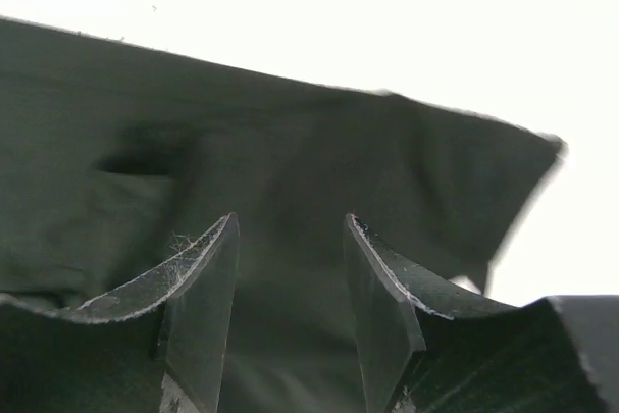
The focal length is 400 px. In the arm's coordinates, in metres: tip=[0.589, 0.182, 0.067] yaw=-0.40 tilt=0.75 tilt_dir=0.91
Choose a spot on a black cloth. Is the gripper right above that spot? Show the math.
Black cloth: at (111, 146)
Where the gripper would land: (268, 199)
Error right in the image ~ -0.069 m
Error up in the image ~ 0.027 m
Image right, in the arm's axes = (cos(yaw), sin(yaw)) = (cos(-0.40), sin(-0.40)) = (0.921, -0.389)
Image up, in the arm's axes = (-sin(yaw), cos(yaw)) = (0.389, 0.921)
Move = error right * image right + error up * image up = -0.069 * (0.921, -0.389) + 0.027 * (0.389, 0.921) = (-0.053, 0.052) m
Target = tip + move = (0.589, 0.182) + (-0.053, 0.052) = (0.536, 0.234) m
Distance to move = sqrt((-0.053)**2 + 0.052**2) = 0.074 m
Lined up (within 0.02 m)? 0.074 >= 0.02, so no
